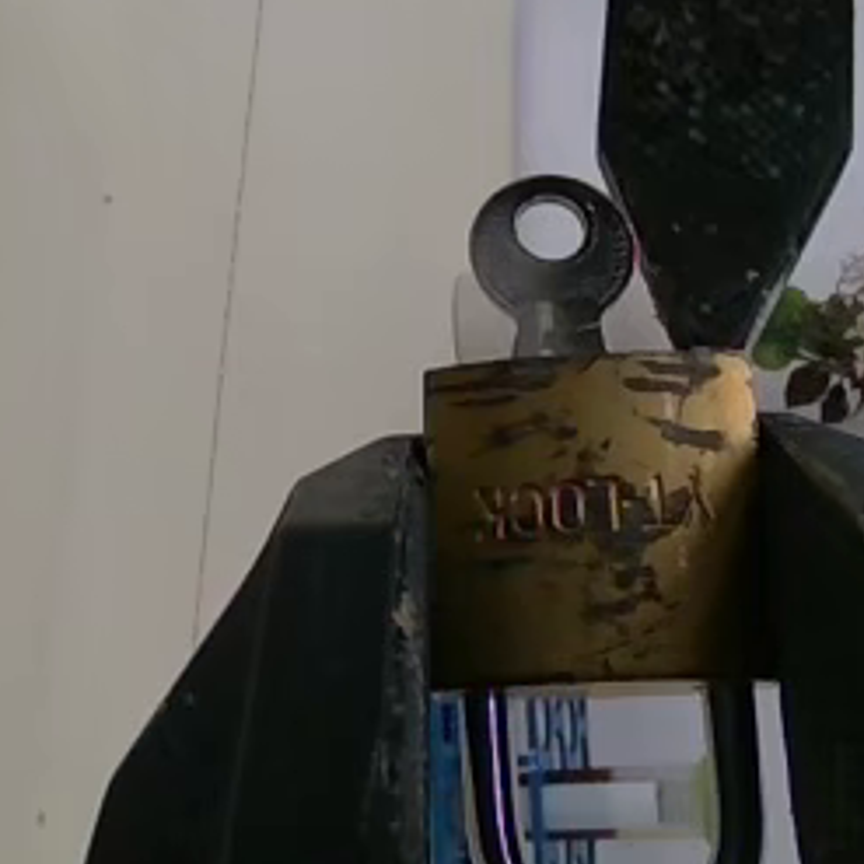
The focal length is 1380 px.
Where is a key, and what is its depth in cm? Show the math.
Pixel: (547, 271)
Edge pixels: (473, 267), (631, 267)
Apparent size = 631 - 473 = 158 px
Physical size: about 1.2 cm
Distance = focal length * physical size / apparent size = 1380 * 1.2 / 158 = 10.5 cm
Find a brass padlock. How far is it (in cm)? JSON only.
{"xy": [589, 529], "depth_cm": 9.2}
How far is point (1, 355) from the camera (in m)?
0.284
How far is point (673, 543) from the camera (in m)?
0.094
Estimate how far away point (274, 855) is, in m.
0.062
